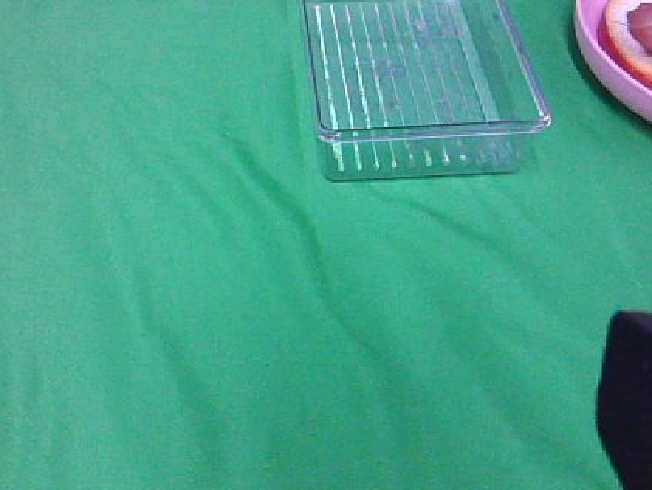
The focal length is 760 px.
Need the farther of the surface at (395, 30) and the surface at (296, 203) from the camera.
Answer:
the surface at (395, 30)
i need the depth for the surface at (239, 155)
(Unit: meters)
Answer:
0.471 m
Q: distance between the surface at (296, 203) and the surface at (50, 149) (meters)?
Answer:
0.159 m
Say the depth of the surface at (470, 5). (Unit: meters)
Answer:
0.548 m
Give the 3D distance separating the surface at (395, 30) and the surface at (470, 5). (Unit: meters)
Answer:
0.057 m
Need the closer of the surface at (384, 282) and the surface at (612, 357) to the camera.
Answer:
the surface at (612, 357)
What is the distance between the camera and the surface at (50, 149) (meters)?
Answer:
0.468 m
